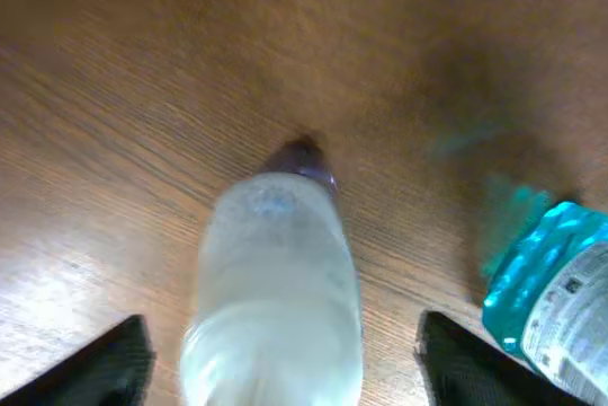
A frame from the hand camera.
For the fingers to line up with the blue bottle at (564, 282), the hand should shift 11.7 cm to the right.
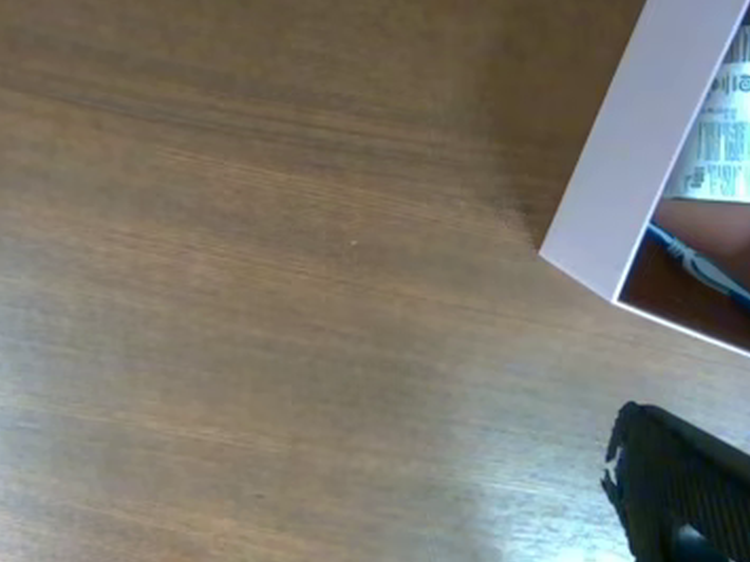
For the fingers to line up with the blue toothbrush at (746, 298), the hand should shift 26.0 cm to the right.
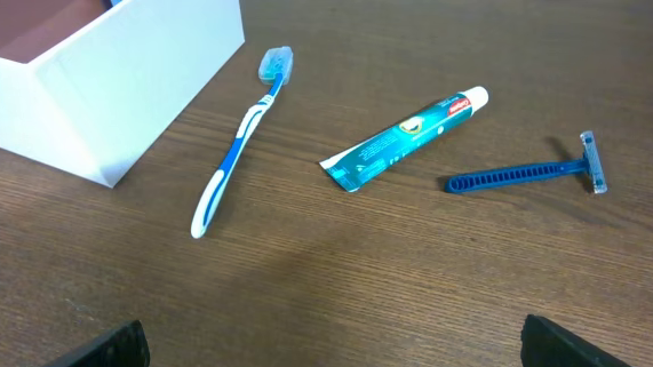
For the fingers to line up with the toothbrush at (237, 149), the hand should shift 6.2 cm to the left.
